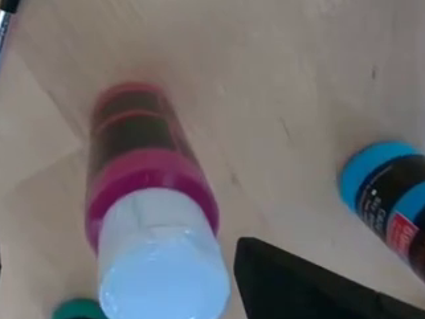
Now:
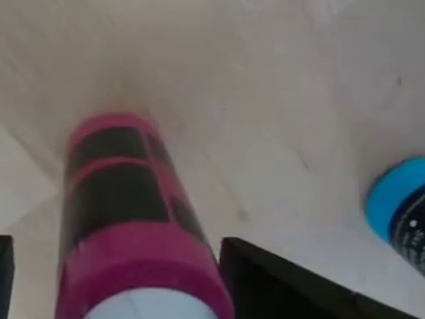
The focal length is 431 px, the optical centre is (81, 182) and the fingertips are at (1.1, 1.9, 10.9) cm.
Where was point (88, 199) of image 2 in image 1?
[114, 134]
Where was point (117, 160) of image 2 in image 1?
[137, 112]
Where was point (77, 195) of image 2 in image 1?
[104, 135]
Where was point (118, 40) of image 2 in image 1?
[145, 22]
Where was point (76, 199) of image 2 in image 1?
[102, 138]
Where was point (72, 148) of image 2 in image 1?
[97, 109]
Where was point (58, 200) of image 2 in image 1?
[83, 152]
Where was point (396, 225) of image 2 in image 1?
[361, 194]
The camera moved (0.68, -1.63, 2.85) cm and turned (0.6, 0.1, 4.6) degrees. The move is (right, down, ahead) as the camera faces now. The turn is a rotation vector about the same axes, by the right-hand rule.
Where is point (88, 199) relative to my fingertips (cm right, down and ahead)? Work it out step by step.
Same point in image 1: (114, 134)
Lens distortion: small
Without the rotation = (114, 134) rotated by (-0.6, -0.1, -4.6) degrees = (109, 136)
Disparity in y = 136 - 199 = -63 px
Pixels from centre = 136 - 182 = -46 px
Depth = (focal length × move down - pixels from centre × move ahead) / disparity = (431 × (-1.63) - (-46) × 2.85) / (-63) = (-702.53 - (-131.1)) / (-63) = -571.43 / (-63) = 9.1 cm
Right of the camera = (x - centre x) × depth / focal length = (88 - 81) × 9.1 / 431 = 0.1 cm
Down from the camera = (y - centre y) × depth / focal length = (199 - 182) × 9.1 / 431 = 0.4 cm
Offset = (right, down, depth) - fingertips = (0.1, 0.4, 9.1) - (1.1, 1.9, 10.9) = (-1.0, -1.5, -1.8) cm
Between the fingers? no
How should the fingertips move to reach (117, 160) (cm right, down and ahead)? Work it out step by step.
Same point in image 1: (137, 112)
Lens distortion: small
Without the rotation = (137, 112) rotated by (-0.6, -0.1, -4.6) degrees = (131, 112)
Disparity in y = 112 - 160 = -48 px
Pixels from centre = 112 - 182 = -70 px
Depth = (focal length × move down - pixels from centre × move ahead) / disparity = (431 × (-1.63) - (-70) × 2.85) / (-48) = (-702.53 - (-199.5)) / (-48) = -503.03 / (-48) = 10.5 cm
Right of the camera = (x - centre x) × depth / focal length = (117 - 81) × 10.5 / 431 = 0.9 cm
Down from the camera = (y - centre y) × depth / focal length = (160 - 182) × 10.5 / 431 = -0.5 cm
Offset = (right, down, depth) - fingertips = (0.9, -0.5, 10.5) - (1.1, 1.9, 10.9) = (-0.2, -2.4, -0.4) cm
Between the fingers? no
